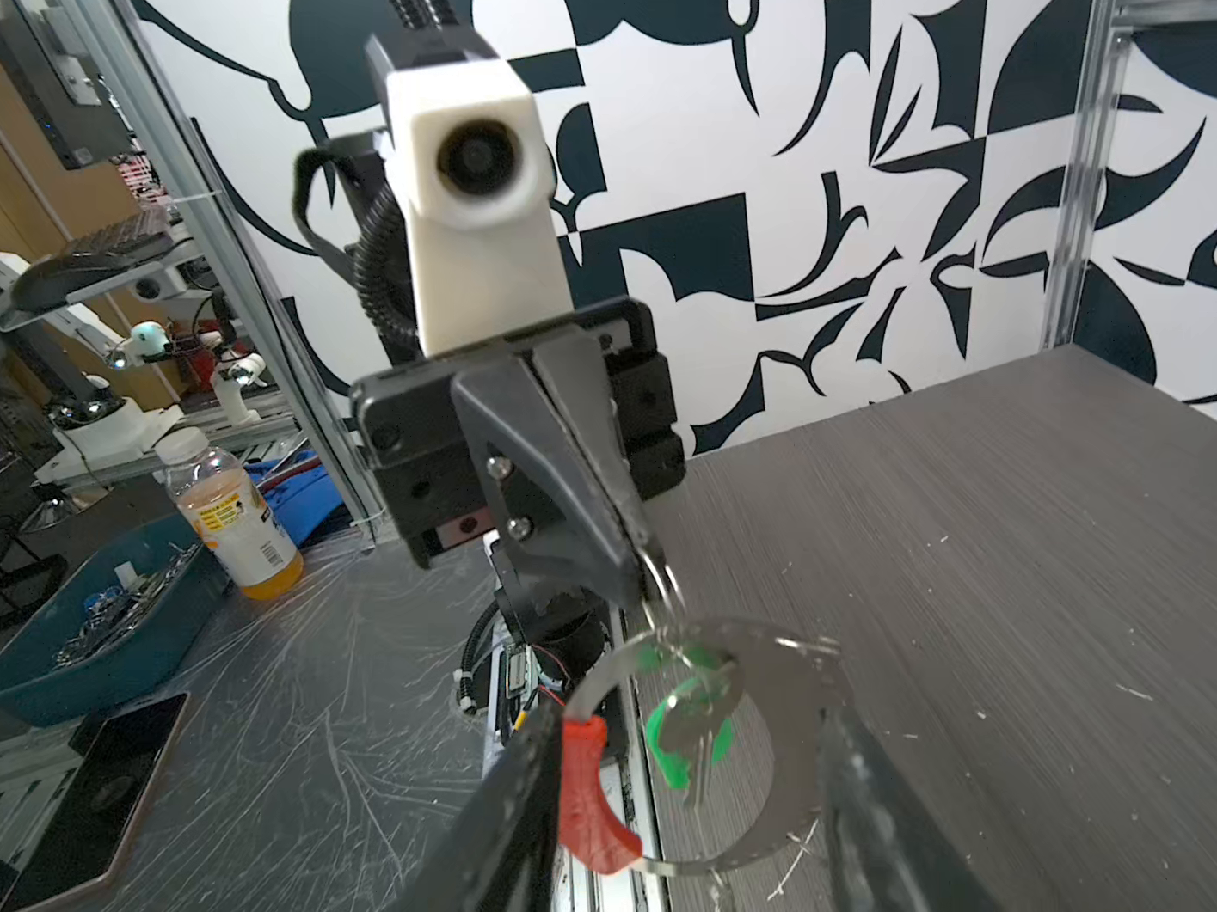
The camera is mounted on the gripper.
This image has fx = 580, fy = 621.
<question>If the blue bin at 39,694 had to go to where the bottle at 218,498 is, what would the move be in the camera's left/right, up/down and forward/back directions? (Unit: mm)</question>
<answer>Right: 103 millimetres, up: 159 millimetres, forward: 78 millimetres</answer>
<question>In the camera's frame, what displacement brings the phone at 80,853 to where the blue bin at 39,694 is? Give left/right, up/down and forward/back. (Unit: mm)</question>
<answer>Left: 118 millimetres, up: 82 millimetres, forward: 76 millimetres</answer>
